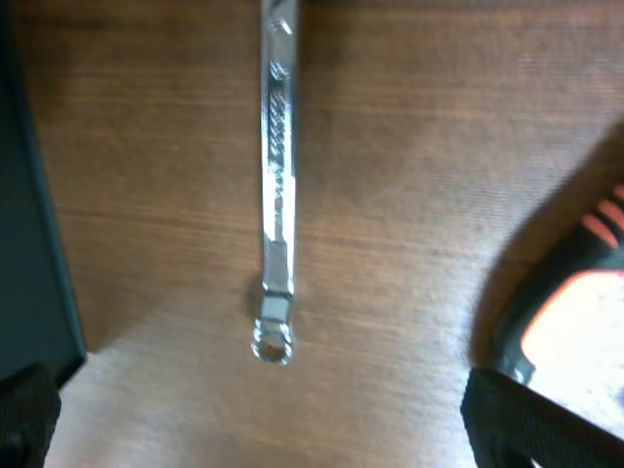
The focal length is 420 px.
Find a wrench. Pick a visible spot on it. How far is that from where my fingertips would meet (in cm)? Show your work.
Where the fingertips would meet: pixel (259, 387), depth ≈ 9.5 cm
Wrench: pixel (273, 338), depth ≈ 17.1 cm
Forward = object depth − fingertip depth = 17.1 − 9.5 = 7.6 cm
Right of the fingertips ≈ 0.6 cm
Down from the fingertips ≈ 0.8 cm
Straight-line distance = √(forward² + right² + down²) = √(7.6² + 0.6² + 0.8²) = 7.7 cm
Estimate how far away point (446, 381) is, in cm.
15.8
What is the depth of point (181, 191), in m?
0.155
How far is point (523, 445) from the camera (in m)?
0.074
